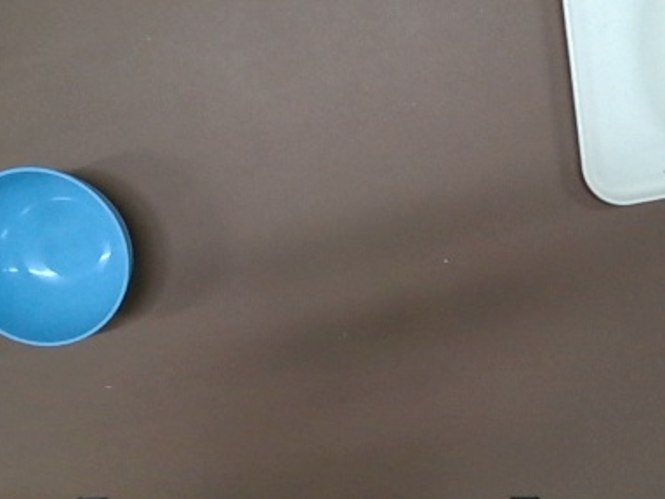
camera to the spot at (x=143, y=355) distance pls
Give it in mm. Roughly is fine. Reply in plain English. The camera is 567 millimeters from the spot at (x=143, y=355).
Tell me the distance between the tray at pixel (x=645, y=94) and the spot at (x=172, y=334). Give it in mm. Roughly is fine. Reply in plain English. It's about 421 millimeters.
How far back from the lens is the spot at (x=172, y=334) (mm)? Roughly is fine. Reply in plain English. 562 millimeters from the camera.
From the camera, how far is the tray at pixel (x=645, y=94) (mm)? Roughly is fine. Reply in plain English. The depth is 507 millimeters.
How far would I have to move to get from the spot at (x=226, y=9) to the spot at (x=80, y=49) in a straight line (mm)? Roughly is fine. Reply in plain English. ~117 millimeters
